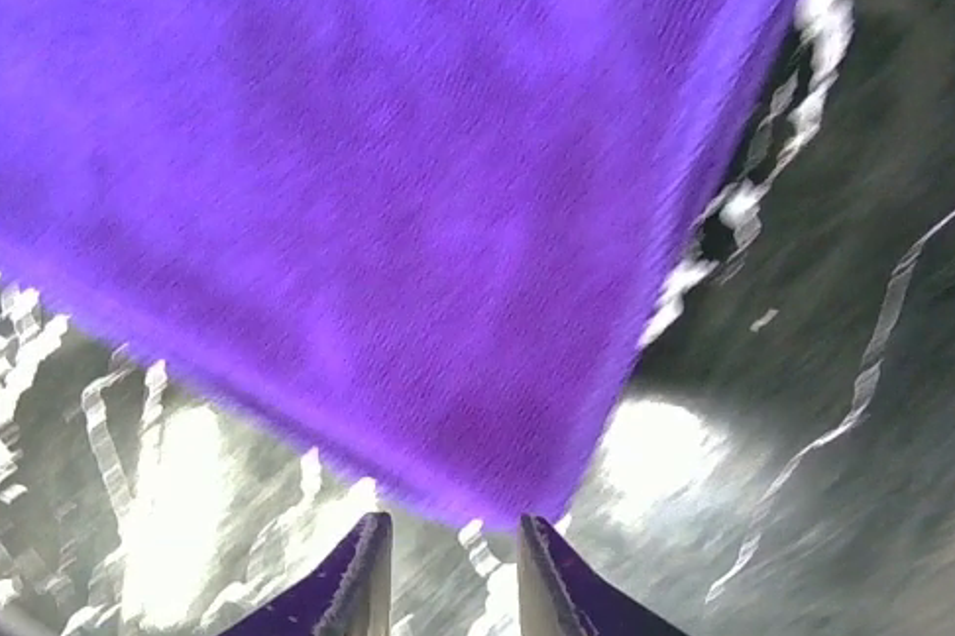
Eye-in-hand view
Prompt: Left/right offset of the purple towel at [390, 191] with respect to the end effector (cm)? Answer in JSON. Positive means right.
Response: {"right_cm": -1.4}

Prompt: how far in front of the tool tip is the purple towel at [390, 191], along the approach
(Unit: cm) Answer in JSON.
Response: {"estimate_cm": 7.3}

